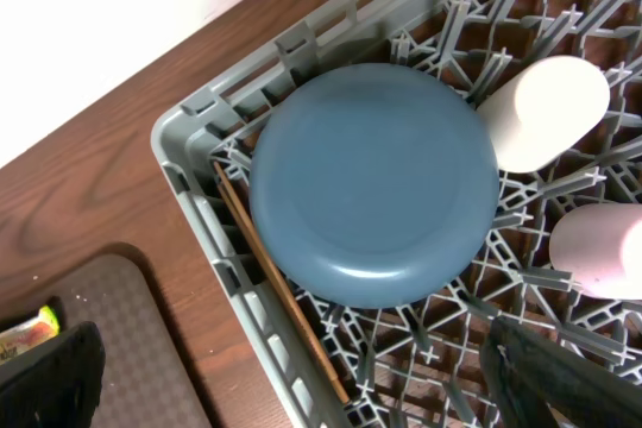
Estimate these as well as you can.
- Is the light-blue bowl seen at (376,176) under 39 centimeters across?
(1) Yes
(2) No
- 1
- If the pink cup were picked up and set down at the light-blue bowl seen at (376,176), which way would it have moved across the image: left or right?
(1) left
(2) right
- 1
